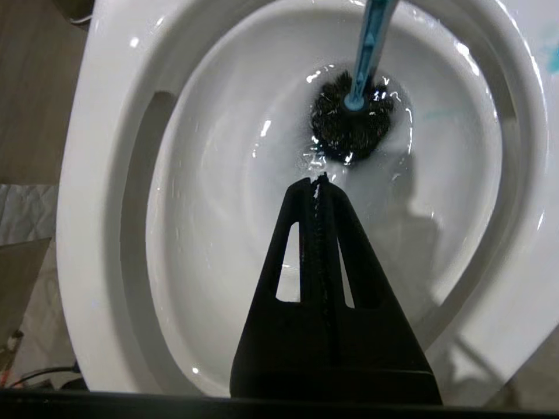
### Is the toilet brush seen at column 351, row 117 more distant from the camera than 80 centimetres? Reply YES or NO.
NO

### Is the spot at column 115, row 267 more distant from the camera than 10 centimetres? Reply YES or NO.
YES

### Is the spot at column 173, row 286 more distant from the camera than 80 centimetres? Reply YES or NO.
NO

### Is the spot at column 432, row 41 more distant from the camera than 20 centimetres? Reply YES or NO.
YES

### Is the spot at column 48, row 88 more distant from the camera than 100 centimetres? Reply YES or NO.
NO

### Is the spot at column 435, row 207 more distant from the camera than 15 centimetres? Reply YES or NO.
YES

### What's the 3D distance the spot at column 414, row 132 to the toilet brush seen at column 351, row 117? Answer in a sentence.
distance from the spot at column 414, row 132 to the toilet brush seen at column 351, row 117 is roughly 6.4 centimetres

